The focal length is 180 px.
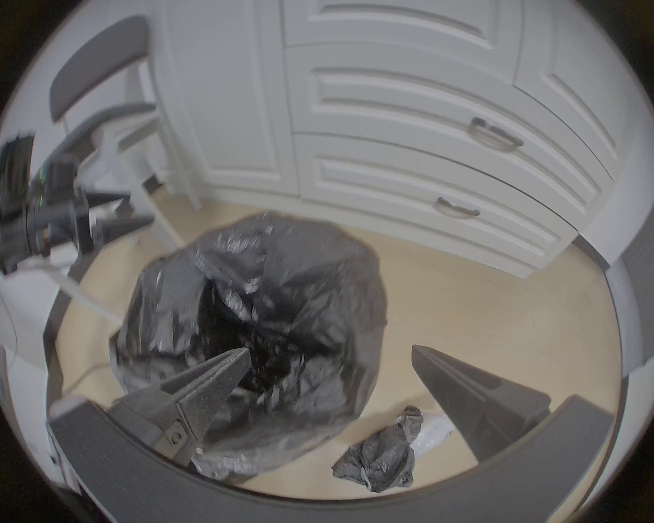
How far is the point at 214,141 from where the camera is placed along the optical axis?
392 mm

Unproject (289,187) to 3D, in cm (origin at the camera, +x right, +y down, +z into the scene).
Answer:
(-10.6, -20.9, 46.8)

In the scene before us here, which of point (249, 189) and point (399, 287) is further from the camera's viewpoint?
point (249, 189)

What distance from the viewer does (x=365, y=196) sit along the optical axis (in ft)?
1.36

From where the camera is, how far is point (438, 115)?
21.8cm

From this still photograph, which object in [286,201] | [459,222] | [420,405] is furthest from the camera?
[286,201]

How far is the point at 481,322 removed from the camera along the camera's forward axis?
1.142 feet

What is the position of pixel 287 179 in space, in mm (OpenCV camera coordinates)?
(-105, -222, 447)

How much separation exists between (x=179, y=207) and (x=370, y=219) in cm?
80.3

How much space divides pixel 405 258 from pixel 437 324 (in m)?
0.19

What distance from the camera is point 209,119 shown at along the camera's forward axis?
33.3 cm

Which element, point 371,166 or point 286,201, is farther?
point 286,201

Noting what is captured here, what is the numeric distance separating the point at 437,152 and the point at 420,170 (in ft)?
0.17

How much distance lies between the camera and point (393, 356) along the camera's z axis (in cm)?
32.3

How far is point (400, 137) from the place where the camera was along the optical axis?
0.910 feet

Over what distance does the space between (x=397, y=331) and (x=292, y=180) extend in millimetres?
453

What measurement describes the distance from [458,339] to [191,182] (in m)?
1.01

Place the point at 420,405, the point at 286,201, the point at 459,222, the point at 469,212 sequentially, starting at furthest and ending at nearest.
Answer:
1. the point at 286,201
2. the point at 459,222
3. the point at 469,212
4. the point at 420,405

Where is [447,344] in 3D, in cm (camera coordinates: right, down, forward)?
(27.0, 18.6, 32.7)

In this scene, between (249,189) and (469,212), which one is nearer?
(469,212)

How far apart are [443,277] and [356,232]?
276 millimetres

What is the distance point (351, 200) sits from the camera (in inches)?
17.30

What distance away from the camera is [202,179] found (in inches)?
21.05
